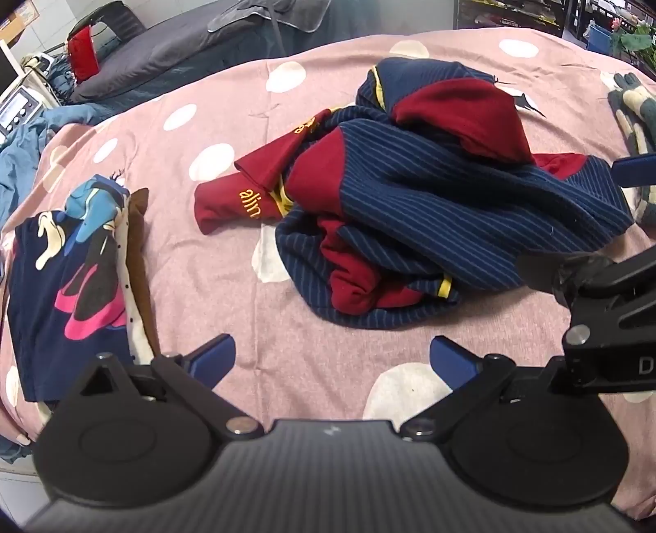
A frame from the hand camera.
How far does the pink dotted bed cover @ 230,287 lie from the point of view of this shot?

260 mm, roughly.

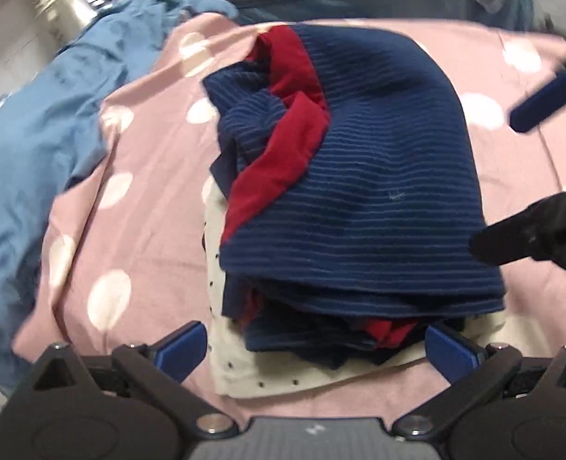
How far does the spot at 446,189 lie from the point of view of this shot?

218 mm, roughly.

